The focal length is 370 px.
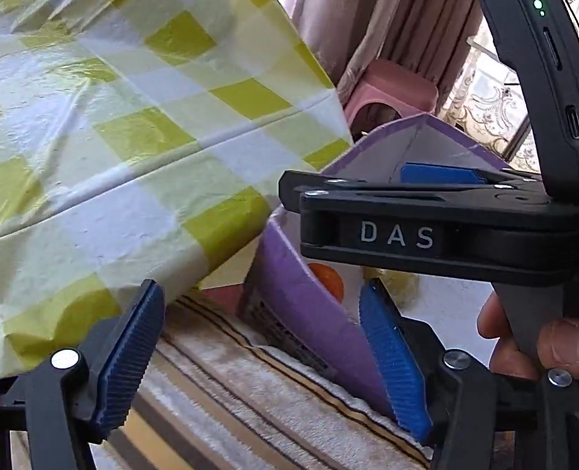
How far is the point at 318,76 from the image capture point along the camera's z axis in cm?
35.6

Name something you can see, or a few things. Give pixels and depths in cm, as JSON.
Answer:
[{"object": "box", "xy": [304, 307], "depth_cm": 21.1}, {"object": "striped towel", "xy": [262, 457], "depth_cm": 13.5}]

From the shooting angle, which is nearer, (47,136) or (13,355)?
(13,355)

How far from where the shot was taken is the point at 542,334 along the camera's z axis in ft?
0.298

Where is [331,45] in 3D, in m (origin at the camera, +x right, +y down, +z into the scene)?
(0.140, -0.591, 1.054)

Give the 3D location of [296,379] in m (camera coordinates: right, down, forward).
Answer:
(0.004, 0.077, 0.187)

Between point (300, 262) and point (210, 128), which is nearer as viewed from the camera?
point (300, 262)

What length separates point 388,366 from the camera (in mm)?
92

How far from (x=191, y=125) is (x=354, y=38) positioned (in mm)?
993

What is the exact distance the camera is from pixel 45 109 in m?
0.229

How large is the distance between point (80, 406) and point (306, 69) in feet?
1.178

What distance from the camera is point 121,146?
0.752 ft

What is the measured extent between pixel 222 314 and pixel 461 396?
177 millimetres

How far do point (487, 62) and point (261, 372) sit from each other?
74.26 inches

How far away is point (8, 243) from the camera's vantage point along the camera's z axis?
15.5 centimetres

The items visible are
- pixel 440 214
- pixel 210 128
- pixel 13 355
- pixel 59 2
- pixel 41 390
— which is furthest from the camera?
pixel 59 2

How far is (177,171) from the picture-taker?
23.0 centimetres

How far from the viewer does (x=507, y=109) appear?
155.5 cm
